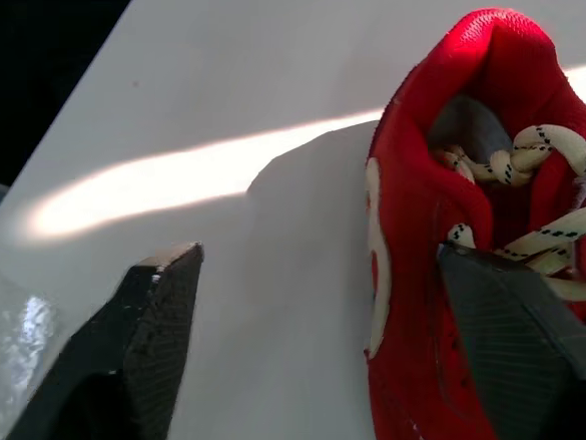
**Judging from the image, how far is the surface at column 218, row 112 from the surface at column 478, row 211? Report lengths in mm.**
118 mm.

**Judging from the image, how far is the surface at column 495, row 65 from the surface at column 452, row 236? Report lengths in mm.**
56 mm.

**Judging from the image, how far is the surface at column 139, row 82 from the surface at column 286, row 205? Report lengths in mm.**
94 mm.

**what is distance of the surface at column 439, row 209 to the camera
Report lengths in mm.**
103 mm.

